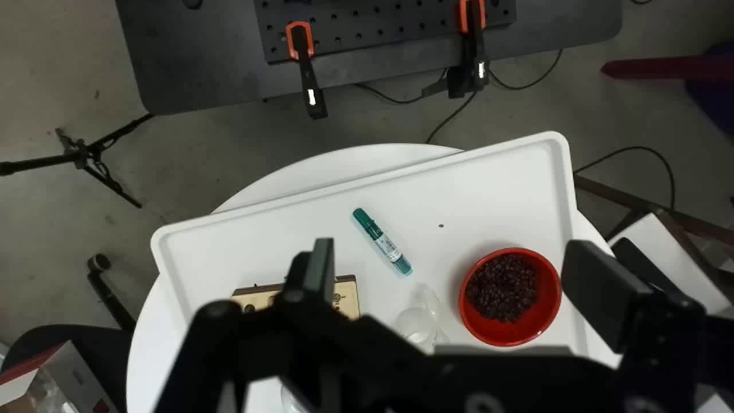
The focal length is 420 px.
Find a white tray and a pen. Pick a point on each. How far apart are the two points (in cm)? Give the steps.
White tray: at (493, 191), depth ~ 67.4 cm
Pen: at (393, 256), depth ~ 66.6 cm
Difference in the image plane ~ 19.1 cm
Depth difference = 67.4 - 66.6 = 0.8 cm
Distance = sqrt(difference in the image plane**2 + depth difference**2) = sqrt(19.1**2 + 0.8**2) = 19.1 cm
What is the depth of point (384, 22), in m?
0.509
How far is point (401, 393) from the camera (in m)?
0.078
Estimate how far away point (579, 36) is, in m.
0.531
